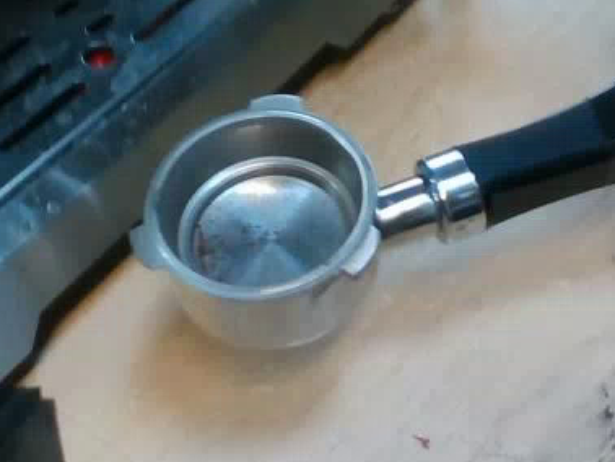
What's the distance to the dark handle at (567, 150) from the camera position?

Approx. 27.9 cm

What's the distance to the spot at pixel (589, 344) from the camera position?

Approx. 32.7 cm

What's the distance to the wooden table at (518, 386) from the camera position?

Approx. 31.9 cm

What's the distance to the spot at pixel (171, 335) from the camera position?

Approx. 33.5 cm

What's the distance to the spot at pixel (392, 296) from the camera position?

Approx. 34.1 cm

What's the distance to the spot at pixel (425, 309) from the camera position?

Approx. 33.8 cm

